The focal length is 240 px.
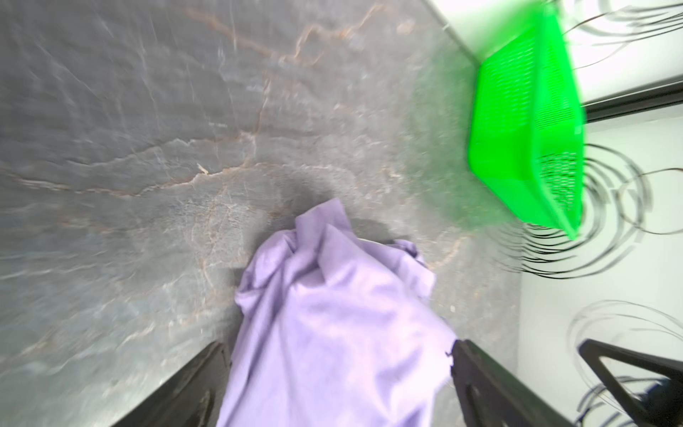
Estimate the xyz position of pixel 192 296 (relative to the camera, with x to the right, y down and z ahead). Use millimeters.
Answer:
(-94, 48, 154)

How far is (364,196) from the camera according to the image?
0.247 m

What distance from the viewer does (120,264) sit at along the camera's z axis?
131 millimetres

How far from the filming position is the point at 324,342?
17.3 centimetres

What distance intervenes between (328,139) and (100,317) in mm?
189

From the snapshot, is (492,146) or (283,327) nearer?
(283,327)

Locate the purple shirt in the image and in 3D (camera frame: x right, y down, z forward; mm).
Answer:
(333, 333), at (-5, 82, 178)

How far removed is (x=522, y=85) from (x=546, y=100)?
0.238m

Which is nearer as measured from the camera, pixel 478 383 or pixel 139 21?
pixel 478 383

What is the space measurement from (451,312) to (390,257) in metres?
0.199

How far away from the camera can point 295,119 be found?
0.649 ft

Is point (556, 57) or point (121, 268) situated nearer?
point (121, 268)

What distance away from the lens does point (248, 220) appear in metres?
0.175

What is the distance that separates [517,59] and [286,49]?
0.347 m

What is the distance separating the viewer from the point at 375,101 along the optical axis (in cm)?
25.7

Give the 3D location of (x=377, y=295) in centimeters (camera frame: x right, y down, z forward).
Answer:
(2.6, 5.1, 16.4)

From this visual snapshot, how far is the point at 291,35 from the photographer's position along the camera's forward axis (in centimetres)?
19.4

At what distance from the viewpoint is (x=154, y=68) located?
14.0 cm
